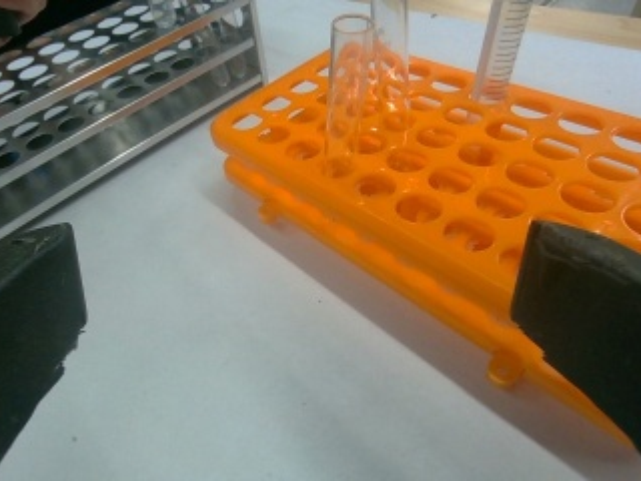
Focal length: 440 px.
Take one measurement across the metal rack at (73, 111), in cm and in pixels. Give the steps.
Physical size ~ 10.9 cm
Edges: (52, 32), (120, 162)
Apparent size = sqrt((120 - 52)**2 + (162 - 32)**2) = 147 px
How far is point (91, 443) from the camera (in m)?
0.183
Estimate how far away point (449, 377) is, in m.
0.178
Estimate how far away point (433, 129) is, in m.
0.212
